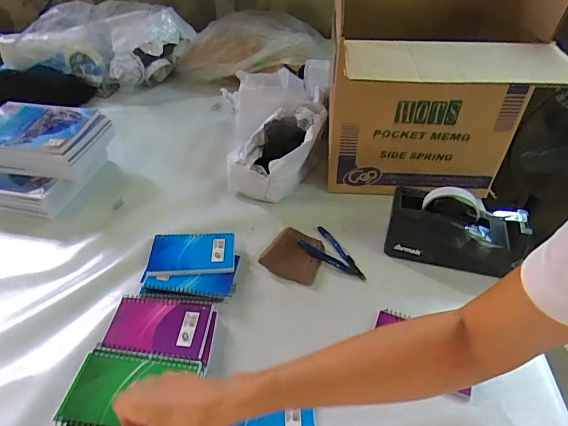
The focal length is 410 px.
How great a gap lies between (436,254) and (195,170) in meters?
0.500

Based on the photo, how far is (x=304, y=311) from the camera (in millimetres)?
597

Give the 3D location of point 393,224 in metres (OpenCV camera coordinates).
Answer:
(0.168, 0.017, 0.632)

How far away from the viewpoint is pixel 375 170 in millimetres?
765

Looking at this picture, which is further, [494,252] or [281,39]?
[281,39]

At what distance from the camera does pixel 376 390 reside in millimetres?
361

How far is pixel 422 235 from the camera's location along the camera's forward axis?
63.4cm

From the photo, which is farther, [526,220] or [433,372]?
[526,220]

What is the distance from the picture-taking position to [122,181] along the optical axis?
2.787ft

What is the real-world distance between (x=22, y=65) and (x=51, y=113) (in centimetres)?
47.0

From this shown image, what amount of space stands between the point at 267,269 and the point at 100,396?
28.4cm

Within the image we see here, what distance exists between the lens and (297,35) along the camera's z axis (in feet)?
3.860

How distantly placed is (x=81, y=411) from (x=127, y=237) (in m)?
0.320

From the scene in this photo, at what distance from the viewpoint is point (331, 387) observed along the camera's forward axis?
1.166 feet

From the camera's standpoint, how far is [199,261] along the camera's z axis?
0.637 metres

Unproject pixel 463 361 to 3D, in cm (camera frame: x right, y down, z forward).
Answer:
(15.4, 12.8, 35.4)

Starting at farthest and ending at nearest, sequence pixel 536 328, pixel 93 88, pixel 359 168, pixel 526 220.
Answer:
1. pixel 93 88
2. pixel 359 168
3. pixel 526 220
4. pixel 536 328

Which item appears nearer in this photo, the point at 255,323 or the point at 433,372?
the point at 433,372

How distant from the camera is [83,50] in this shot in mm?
1052

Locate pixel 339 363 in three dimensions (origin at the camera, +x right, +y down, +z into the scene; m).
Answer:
(0.048, 0.131, 0.359)

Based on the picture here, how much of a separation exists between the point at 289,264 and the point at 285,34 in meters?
0.767

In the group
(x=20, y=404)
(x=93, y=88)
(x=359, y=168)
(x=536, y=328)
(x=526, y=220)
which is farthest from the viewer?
(x=93, y=88)

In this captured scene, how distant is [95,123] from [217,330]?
48.8 centimetres
